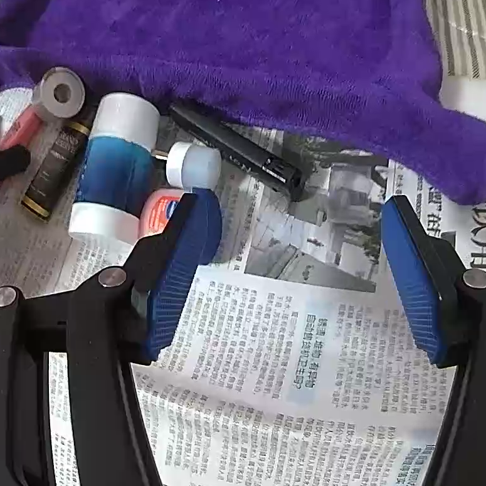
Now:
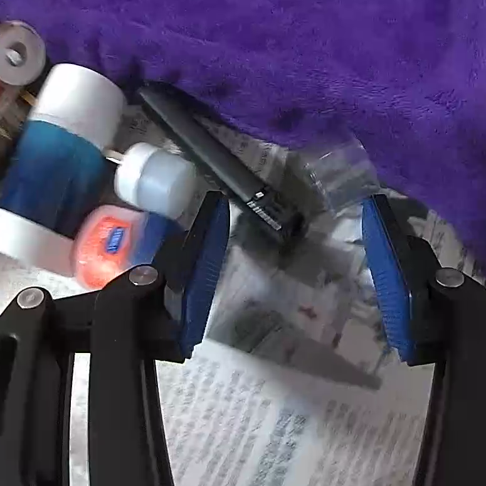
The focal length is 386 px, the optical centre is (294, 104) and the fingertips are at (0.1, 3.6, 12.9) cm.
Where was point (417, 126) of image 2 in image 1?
[370, 104]
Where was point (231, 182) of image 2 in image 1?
[248, 157]
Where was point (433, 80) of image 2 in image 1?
[380, 72]
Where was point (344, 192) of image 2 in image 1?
[328, 157]
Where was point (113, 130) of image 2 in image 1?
[155, 137]
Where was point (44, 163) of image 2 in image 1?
[109, 165]
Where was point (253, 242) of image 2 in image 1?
[269, 198]
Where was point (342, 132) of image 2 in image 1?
[320, 115]
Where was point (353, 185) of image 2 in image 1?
[334, 151]
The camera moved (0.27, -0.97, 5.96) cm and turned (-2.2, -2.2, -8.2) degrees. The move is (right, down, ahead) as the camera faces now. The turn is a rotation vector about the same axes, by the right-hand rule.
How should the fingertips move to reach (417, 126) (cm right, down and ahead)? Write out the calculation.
Match in image 1: (370, 104)
Lens distortion: too large to triangulate
Depth ≈ 11.0 cm
Right of the camera = (x - centre x) × depth / focal length = (417 - 294) × 11.0 / 386 = 3.5 cm
Down from the camera = (y - centre y) × depth / focal length = (126 - 104) × 11.0 / 386 = 0.6 cm
Offset = (right, down, depth) - fingertips = (3.5, 0.6, 11.0) - (0.1, 3.6, 12.9) = (3.4, -3.0, -1.9) cm
Between the fingers? no
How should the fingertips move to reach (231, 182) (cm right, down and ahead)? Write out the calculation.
Match in image 1: (248, 157)
Lens distortion: small
Without the rotation = (248, 157) rotated by (2.2, 2.2, 8.2) degrees = (257, 136)
Parallax in y = 136 - 182 = -46 px
Pixels from centre = 136 - 104 = 32 px
Depth = (focal length × move down - pixels from centre × move ahead) / parallax = (386 × (-0.97) - 32 × 5.96) / (-46) = (-374.42 - 190.72) / (-46) = -565.14 / (-46) = 12.3 cm
Right of the camera = (x - centre x) × depth / focal length = (231 - 294) × 12.3 / 386 = -2.0 cm
Down from the camera = (y - centre y) × depth / focal length = (182 - 104) × 12.3 / 386 = 2.5 cm
Offset = (right, down, depth) - fingertips = (-2.0, 2.5, 12.3) - (0.1, 3.6, 12.9) = (-2.1, -1.1, -0.6) cm
Between the fingers? maybe
